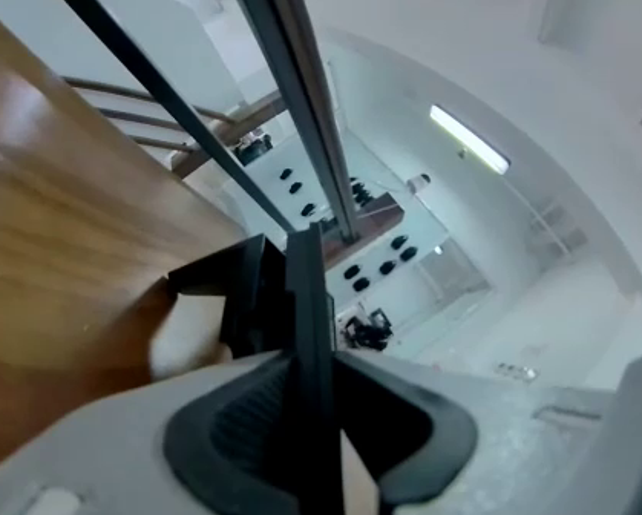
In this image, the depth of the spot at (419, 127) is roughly 11.1 feet.
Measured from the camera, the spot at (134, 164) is 0.6 feet away.
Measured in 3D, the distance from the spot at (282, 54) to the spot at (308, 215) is 10.4 feet.
